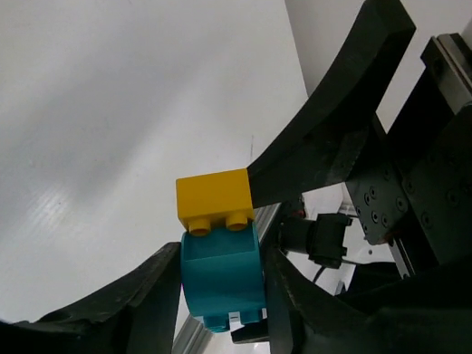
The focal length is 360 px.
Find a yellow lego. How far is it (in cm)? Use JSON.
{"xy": [213, 201], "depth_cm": 15.1}
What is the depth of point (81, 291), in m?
0.329
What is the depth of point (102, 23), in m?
0.311
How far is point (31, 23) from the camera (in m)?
0.263
